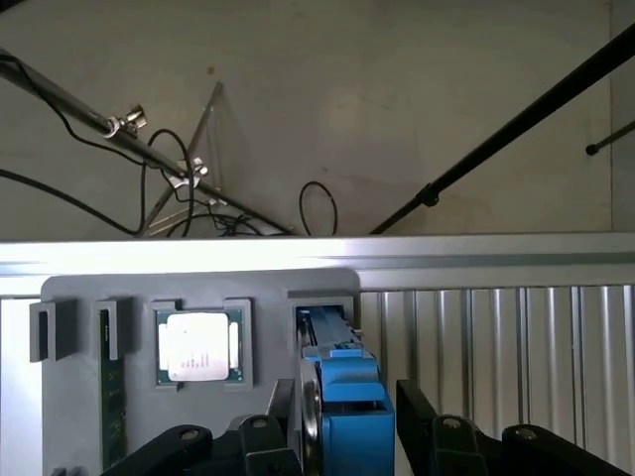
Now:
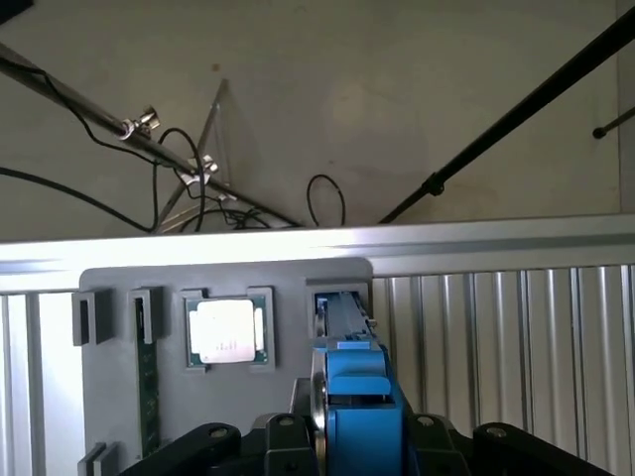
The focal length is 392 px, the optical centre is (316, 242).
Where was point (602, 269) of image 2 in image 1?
[605, 288]
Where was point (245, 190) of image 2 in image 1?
[236, 195]
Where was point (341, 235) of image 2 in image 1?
[329, 245]
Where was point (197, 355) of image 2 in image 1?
[166, 372]
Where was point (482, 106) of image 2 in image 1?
[477, 118]
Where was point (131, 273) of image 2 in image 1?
[99, 280]
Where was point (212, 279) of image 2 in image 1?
[187, 289]
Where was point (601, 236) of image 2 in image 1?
[604, 253]
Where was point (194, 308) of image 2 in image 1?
[164, 322]
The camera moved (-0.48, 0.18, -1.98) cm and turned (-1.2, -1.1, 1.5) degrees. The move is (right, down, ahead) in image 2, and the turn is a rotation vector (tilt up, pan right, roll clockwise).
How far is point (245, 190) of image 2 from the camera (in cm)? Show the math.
Match in image 1: (236, 195)
Lens distortion: small
With the camera's turn undone = (236, 195) rotated by (1.2, 1.1, -1.5) degrees = (242, 189)
Disparity in x = 242 - 245 = -3 px, too small to triangulate
Estimated depth ~ 110.8 cm
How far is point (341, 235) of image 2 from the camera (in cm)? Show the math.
Match in image 1: (329, 245)
Lens distortion: small
With the camera's turn undone = (329, 245) rotated by (1.2, 1.1, -1.5) degrees = (337, 236)
Disparity in x = 337 - 341 = -4 px, too small to triangulate
Estimated depth ~ 28.7 cm
